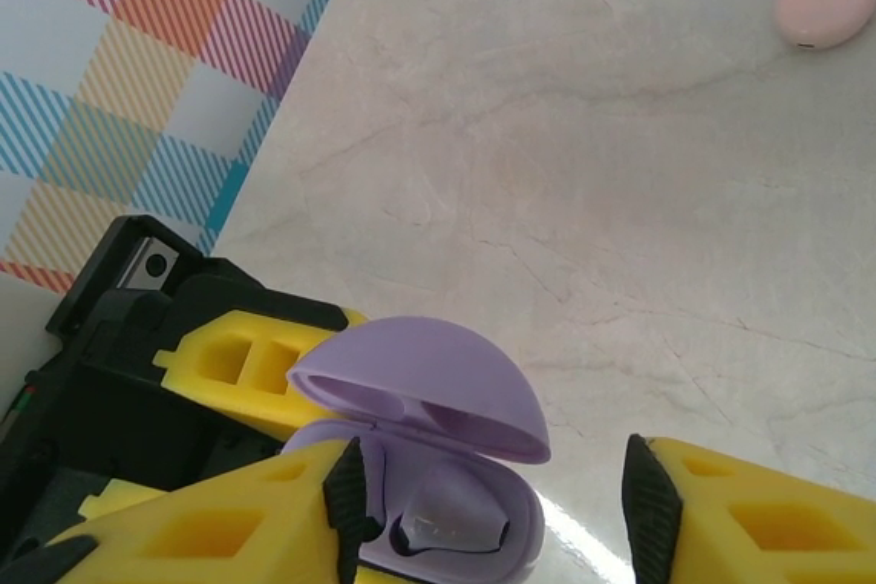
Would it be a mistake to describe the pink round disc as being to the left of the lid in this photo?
yes

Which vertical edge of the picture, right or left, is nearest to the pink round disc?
right

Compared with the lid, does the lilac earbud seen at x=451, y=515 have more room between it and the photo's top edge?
yes

